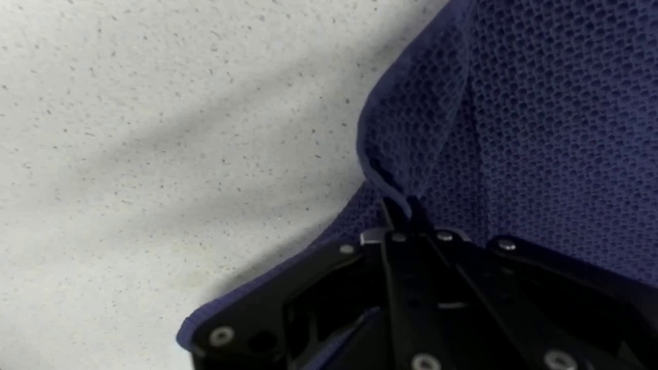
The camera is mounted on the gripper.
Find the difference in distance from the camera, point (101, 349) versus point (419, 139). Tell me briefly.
The difference in camera distance, point (101, 349) minus point (419, 139), is 0.170 meters.
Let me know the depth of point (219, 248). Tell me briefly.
The camera sees point (219, 248) at a depth of 0.270 meters.
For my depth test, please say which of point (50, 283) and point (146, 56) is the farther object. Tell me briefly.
Checking point (50, 283) against point (146, 56), the farther from the camera turns out to be point (50, 283).
